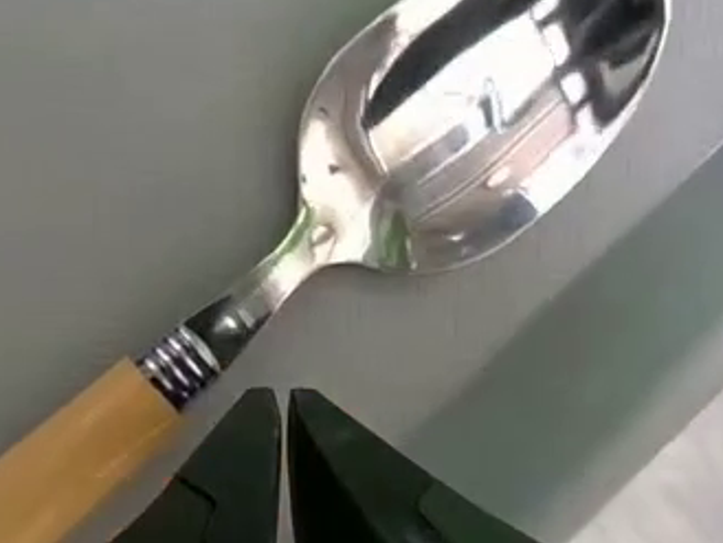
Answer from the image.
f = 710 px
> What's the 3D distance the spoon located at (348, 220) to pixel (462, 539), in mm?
63mm
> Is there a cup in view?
No, there is no cup in view.
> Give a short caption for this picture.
Shiny spoon near a black gripper
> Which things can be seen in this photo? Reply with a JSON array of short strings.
["spoon", "gripper fingers", "grey surface"]
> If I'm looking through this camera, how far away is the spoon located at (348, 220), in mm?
118mm
